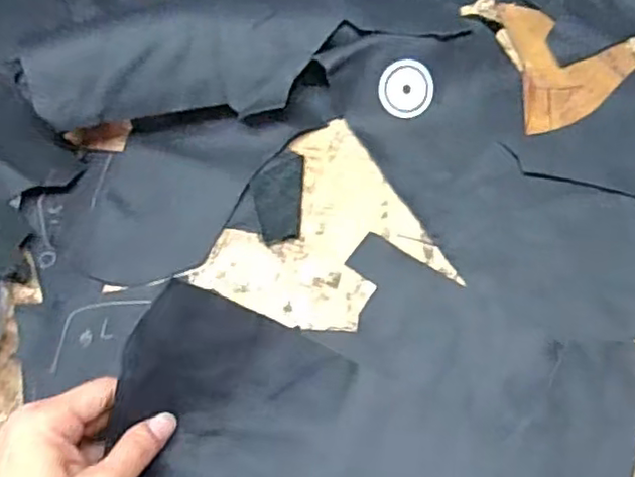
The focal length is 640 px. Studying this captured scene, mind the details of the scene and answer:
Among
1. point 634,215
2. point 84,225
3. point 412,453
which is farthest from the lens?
point 84,225

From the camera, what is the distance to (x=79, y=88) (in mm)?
429

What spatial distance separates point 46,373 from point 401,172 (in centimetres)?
25.1

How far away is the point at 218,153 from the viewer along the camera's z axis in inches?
17.89

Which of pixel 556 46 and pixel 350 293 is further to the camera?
pixel 556 46

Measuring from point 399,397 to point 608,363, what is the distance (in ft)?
0.41

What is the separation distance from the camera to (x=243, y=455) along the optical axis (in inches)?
14.22

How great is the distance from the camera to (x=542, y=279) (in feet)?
1.29

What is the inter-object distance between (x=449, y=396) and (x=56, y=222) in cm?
27.8

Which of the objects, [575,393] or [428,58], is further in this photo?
[428,58]

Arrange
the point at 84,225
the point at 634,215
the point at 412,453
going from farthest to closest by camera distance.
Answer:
the point at 84,225
the point at 634,215
the point at 412,453

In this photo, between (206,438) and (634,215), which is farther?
(634,215)

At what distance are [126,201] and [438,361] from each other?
233 mm

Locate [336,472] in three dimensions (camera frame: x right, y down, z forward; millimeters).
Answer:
(11, 126, 353)

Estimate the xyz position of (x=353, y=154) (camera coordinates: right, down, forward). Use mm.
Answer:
(26, -60, 454)

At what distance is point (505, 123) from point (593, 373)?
18.6 cm

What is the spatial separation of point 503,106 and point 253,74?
0.593 feet

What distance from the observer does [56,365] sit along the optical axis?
0.40 metres

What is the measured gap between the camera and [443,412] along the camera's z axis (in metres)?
0.36

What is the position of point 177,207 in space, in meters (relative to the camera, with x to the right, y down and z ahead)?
(-0.091, -0.021, 0.441)

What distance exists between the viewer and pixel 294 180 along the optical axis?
44.5 cm

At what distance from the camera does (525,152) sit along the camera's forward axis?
43.5 centimetres

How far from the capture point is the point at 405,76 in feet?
1.48
